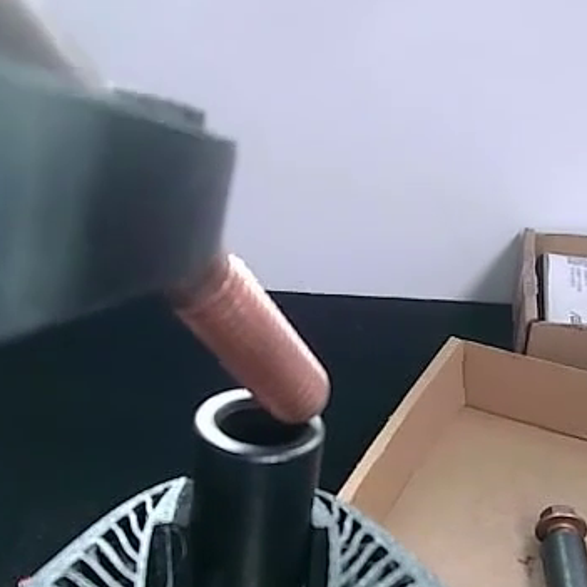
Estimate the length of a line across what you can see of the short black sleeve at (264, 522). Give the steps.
True span: about 2.0 cm
Endpoints: (190, 513), (311, 528)
Span in pixels = sqrt((311 - 190)^2 + (528 - 513)^2) = 122 px
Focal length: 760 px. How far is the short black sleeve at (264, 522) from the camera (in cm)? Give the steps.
Distance from the camera = focal length * true span / span in pixels = 760 * 2.0 / 122 = 12.5 cm
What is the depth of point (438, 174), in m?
0.449
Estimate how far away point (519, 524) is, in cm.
33.2
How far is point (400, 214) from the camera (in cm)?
46.8
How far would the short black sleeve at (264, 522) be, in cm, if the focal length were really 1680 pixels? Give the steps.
Distance from the camera = focal length * true span / span in pixels = 1680 * 2.0 / 122 = 27.5 cm
